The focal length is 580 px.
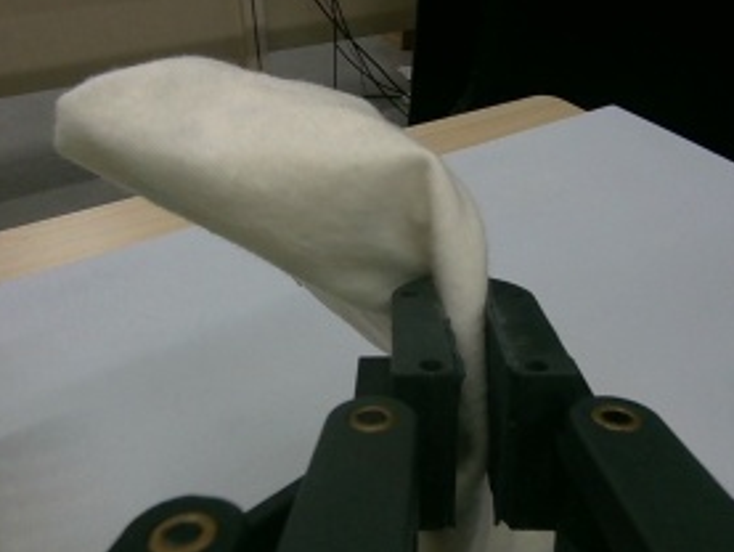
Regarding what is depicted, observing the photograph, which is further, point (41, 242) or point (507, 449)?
point (41, 242)

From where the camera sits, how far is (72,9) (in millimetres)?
1418

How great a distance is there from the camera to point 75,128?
0.351 ft

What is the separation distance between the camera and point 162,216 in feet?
1.61

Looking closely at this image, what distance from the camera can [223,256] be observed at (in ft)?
1.36

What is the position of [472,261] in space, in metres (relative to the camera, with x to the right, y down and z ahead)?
(0.020, -0.003, 0.105)

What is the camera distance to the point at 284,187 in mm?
108

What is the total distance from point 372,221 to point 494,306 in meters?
0.03

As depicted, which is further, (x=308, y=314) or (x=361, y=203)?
(x=308, y=314)

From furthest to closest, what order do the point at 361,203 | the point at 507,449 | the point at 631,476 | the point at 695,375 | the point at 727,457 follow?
1. the point at 695,375
2. the point at 727,457
3. the point at 361,203
4. the point at 507,449
5. the point at 631,476

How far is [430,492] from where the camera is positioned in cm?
8.0

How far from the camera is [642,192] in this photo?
489 millimetres

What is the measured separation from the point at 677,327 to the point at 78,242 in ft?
1.45

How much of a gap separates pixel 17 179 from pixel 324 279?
78.04 inches

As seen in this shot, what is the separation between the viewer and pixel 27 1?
4.479 ft

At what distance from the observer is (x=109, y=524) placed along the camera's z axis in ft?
0.87

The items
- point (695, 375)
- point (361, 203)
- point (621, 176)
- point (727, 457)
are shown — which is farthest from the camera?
point (621, 176)

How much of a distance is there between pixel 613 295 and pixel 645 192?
0.515ft

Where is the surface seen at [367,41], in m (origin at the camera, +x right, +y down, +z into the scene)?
(0.006, -1.031, 2.553)

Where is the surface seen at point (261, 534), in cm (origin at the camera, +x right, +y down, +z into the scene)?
(-1.2, 2.9, 6.4)

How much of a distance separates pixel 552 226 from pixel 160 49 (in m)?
1.44

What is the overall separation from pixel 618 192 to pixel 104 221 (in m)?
0.43

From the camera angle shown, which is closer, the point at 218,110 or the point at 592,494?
the point at 592,494
